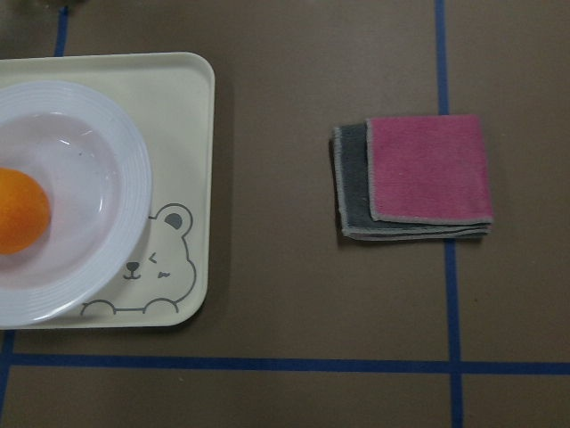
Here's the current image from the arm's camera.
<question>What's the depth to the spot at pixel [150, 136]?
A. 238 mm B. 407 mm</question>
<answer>B.</answer>
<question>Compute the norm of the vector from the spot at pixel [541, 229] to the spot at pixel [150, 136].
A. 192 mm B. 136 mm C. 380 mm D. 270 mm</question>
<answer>C.</answer>
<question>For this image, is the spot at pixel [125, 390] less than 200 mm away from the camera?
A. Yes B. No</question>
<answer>B.</answer>
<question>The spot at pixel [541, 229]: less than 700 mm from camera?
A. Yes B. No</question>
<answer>A.</answer>
